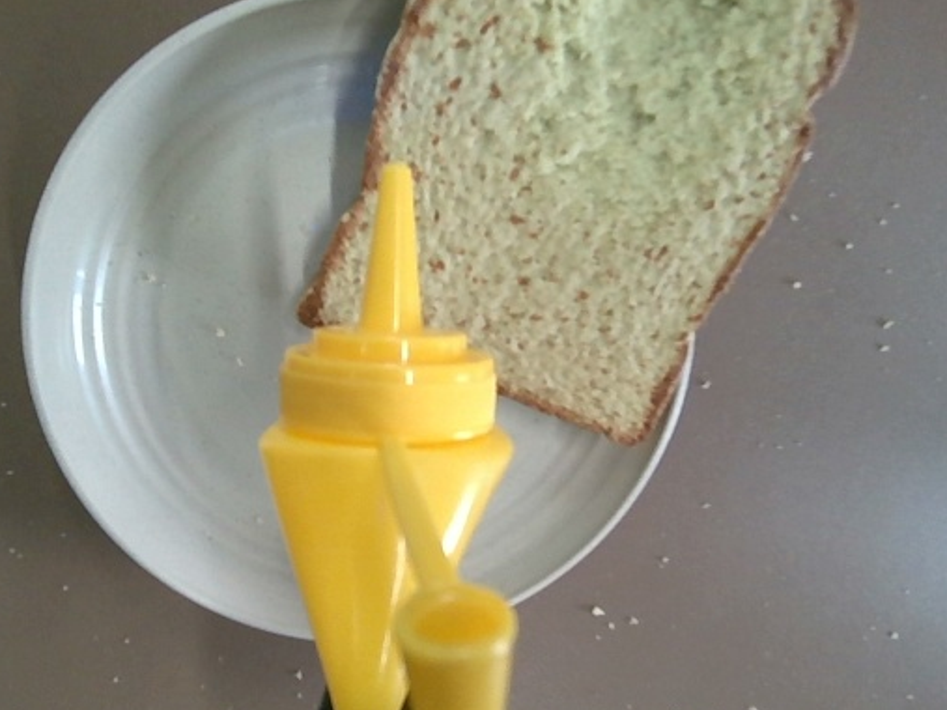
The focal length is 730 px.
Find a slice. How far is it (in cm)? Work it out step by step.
Position in the image: (604, 139)
Edge pixels: (379, 79), (765, 225)
Apparent size = √((765 − 379)² + (225 − 79)²) = 413 px
True size ≈ 11.0 cm
Distance from the camera = focal length × true size ÷ apparent size = 730 × 11.0 ÷ 413 = 19.4 cm
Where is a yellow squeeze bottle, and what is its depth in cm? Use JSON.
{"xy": [376, 382], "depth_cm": 12.1}
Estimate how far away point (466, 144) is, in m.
0.186
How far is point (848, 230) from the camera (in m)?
0.253
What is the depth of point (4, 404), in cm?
22.7
